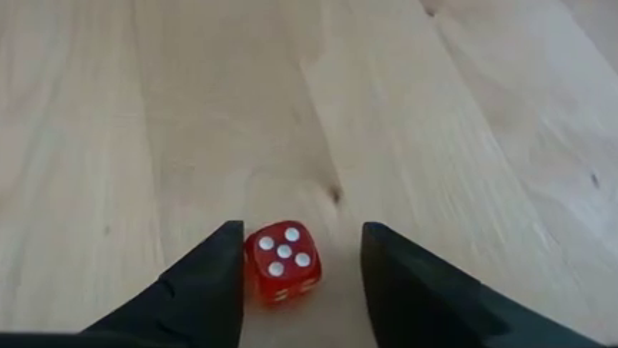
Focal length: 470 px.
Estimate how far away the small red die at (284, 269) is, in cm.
11.8
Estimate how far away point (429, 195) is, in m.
0.136
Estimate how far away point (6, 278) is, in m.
0.121
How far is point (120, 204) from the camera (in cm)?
13.2
